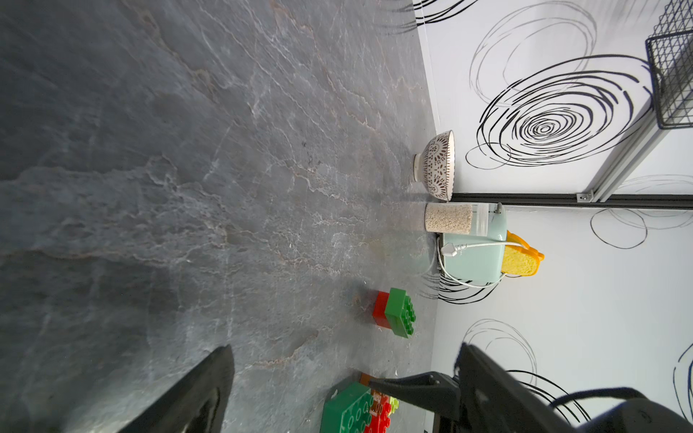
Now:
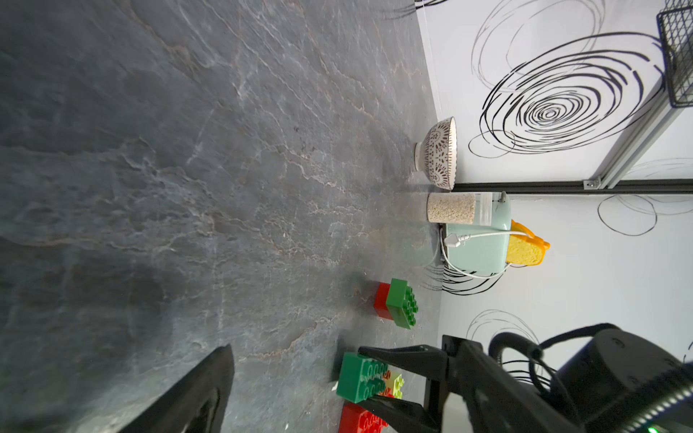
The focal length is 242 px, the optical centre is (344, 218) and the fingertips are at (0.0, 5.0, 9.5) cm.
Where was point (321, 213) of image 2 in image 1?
[325, 224]
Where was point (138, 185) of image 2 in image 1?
[160, 200]
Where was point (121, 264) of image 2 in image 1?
[142, 275]
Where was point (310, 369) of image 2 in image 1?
[311, 377]
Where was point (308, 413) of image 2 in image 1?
[308, 420]
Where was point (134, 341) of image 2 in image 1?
[151, 348]
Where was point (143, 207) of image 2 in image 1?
[164, 221]
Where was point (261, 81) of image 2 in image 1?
[273, 99]
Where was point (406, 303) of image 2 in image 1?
[404, 312]
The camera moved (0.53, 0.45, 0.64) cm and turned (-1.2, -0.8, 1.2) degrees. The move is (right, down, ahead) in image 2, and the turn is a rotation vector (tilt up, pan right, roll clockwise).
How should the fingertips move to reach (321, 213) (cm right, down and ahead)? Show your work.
Match in image 1: (325, 224)
Lens distortion: small
Corrected for the turn = (325, 224) rotated by (1.2, 0.8, -1.2) degrees = (328, 219)
Shift in x = 328 − 321 = 7 px, too small to triangulate
Depth ≈ 19.4 cm
Right of the camera = (x − centre x) × depth / focal length = (321 − 344) × 19.4 / 242 = -1.8 cm
Down from the camera = (y − centre y) × depth / focal length = (213 − 218) × 19.4 / 242 = -0.4 cm
From the fingertips = (right, down, depth) − fingertips = (-1.8, -0.4, 19.4) − (0.0, 5.0, 9.5) = (-1.8, -5.4, 9.9) cm
Would closing now pinch that exact spot? no
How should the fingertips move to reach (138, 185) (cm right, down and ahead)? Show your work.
Match in image 1: (160, 200)
Lens distortion: small
Corrected for the turn = (160, 200) rotated by (1.2, 0.8, -1.2) degrees = (165, 199)
Shift in x = 165 − 138 = 27 px
Pixels from centre = 165 − 344 = -179 px
Depth = (focal length × move right − pixels from centre × move ahead) / shift = (242 × 0.53 − (-179) × 0.64) / 27 = (128.26 − (-114.56)) / 27 = 242.82 / 27 = 9.0 cm
Right of the camera = (x − centre x) × depth / focal length = (138 − 344) × 9.0 / 242 = -7.7 cm
Down from the camera = (y − centre y) × depth / focal length = (185 − 218) × 9.0 / 242 = -1.2 cm
From the fingertips = (right, down, depth) − fingertips = (-7.7, -1.2, 9.0) − (0.0, 5.0, 9.5) = (-7.7, -6.2, -0.5) cm
Would closing now pinch that exact spot? no
